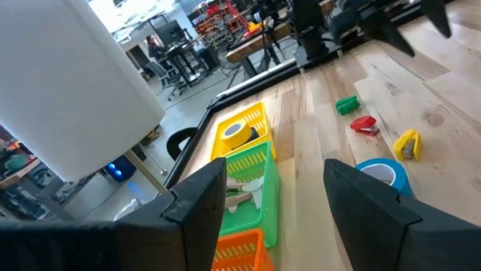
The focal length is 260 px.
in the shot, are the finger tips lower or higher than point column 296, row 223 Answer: higher
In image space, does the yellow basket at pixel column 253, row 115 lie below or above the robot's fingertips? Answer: above
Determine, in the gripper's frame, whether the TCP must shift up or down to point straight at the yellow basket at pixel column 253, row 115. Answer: down
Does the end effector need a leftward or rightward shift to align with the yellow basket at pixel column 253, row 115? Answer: left
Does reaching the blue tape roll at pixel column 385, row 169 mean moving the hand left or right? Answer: right
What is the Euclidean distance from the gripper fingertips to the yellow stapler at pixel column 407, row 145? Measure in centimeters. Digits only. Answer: 25.8
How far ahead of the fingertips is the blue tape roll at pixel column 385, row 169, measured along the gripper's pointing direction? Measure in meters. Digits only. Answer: 0.154
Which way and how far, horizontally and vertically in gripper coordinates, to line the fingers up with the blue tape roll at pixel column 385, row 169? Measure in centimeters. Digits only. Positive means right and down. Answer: [13.0, 8.2]
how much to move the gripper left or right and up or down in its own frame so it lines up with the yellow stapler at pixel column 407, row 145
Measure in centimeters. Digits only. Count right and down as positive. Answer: [16.7, 6.7]
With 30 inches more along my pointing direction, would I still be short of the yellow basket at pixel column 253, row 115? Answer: no
